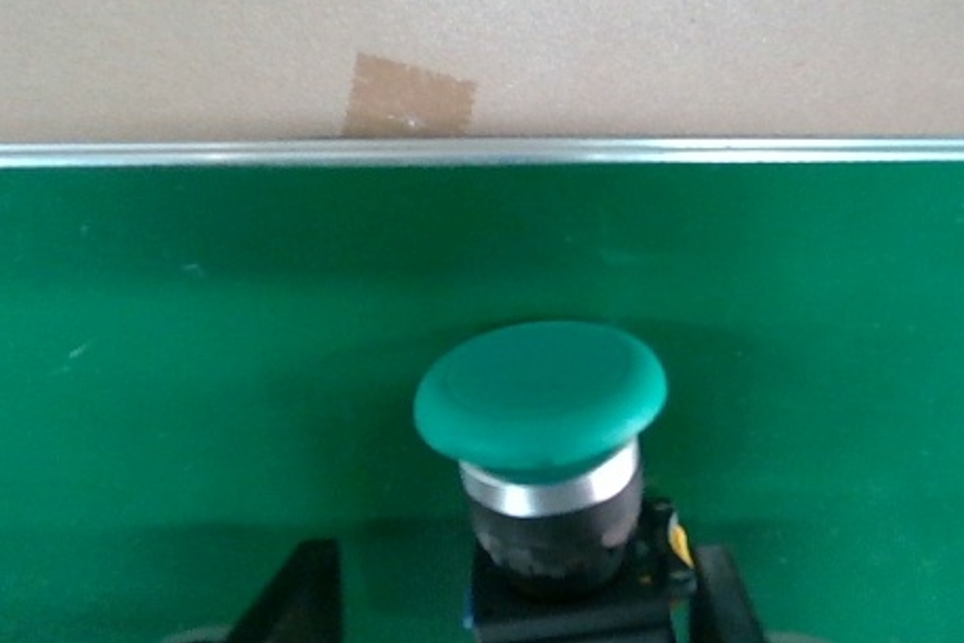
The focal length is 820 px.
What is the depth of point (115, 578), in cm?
15.2
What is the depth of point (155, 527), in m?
0.15
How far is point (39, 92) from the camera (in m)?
0.19
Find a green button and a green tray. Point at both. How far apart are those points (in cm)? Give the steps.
Green button: pixel (529, 402), depth ≈ 12.1 cm
Green tray: pixel (952, 419), depth ≈ 15.1 cm
Gap in the image plane ≈ 7.7 cm
Depth gap = 15.1 − 12.1 = 3.0 cm
Total distance = √(gap in the image plane² + depth gap²) = √(7.7² + 3.0²) = 8.3 cm
